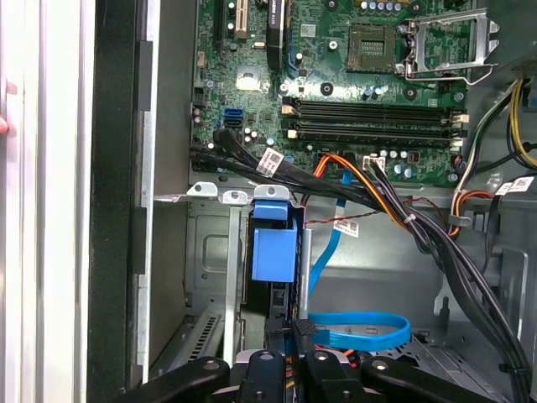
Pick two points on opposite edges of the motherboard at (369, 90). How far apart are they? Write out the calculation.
Real span ≈ 24.7 cm
Opposite edges: (193, 85), (466, 93)
Apparent span = √((466 − 193)² + (93 − 85)²) = 273 px
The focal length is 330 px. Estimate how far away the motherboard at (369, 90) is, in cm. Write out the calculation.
Distance = focal length × real span / apparent span = 330 × 24.7 / 273 = 29.9 cm
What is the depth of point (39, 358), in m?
0.337
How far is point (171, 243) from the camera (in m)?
0.268
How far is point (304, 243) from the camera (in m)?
0.177
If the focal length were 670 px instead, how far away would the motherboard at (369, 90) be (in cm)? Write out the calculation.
Distance = focal length × real span / apparent span = 670 × 24.7 / 273 = 60.6 cm
